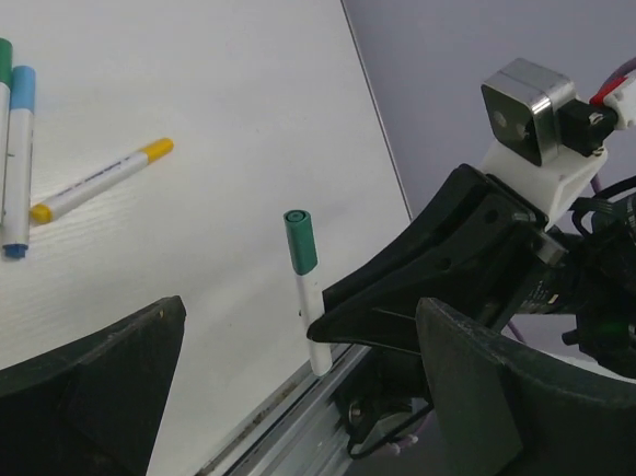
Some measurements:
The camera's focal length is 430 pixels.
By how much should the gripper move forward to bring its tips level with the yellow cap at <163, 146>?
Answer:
~7.9 inches.
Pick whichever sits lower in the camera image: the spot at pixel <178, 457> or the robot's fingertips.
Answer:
The spot at pixel <178, 457>.
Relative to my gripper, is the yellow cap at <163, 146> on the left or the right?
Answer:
Left.
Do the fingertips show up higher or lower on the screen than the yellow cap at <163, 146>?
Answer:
Lower.
